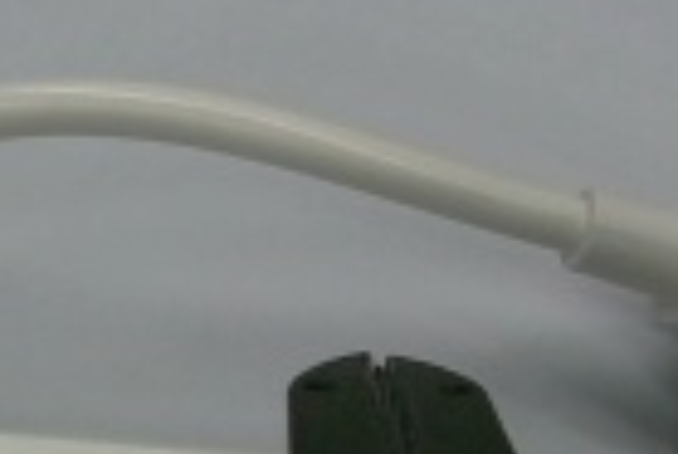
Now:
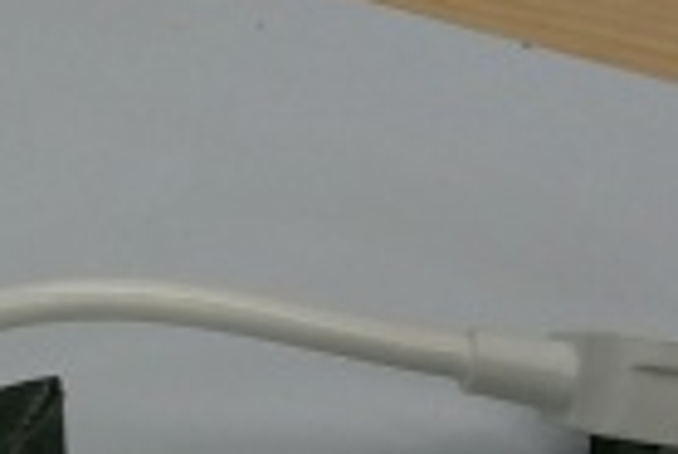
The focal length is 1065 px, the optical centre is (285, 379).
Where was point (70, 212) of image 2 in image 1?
[71, 51]
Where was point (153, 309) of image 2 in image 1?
[177, 126]
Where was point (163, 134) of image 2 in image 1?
out of view
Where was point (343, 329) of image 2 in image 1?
[424, 172]
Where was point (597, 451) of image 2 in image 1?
out of view
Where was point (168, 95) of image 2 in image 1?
out of view
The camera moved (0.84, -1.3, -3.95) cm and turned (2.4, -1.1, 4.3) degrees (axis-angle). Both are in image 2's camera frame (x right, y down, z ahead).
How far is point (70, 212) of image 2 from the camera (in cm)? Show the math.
Match in image 1: (71, 51)
Lens distortion: small
Corrected for the turn = (71, 51) rotated by (-2.4, 1.1, -4.3) degrees = (73, 116)
Disparity in y = 116 - 212 = -96 px
Pixels from centre = 116 - 379 = -263 px
Depth = (focal length * move down - pixels from centre * move ahead) / disparity = (1065 * (-1.3) - (-263) * (-3.95)) / (-96) = (-1384.5 - 1038.85) / (-96) = -2423.35 / (-96) = 25.2 cm
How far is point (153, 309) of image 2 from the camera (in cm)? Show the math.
Match in image 1: (177, 126)
Lens distortion: small
Corrected for the turn = (177, 126) rotated by (-2.4, 1.1, -4.3) degrees = (182, 181)
Disparity in y = 181 - 309 = -128 px
Pixels from centre = 181 - 379 = -198 px
Depth = (focal length * move down - pixels from centre * move ahead) / disparity = (1065 * (-1.3) - (-198) * (-3.95)) / (-128) = (-1384.5 - 782.1) / (-128) = -2166.6 / (-128) = 16.9 cm
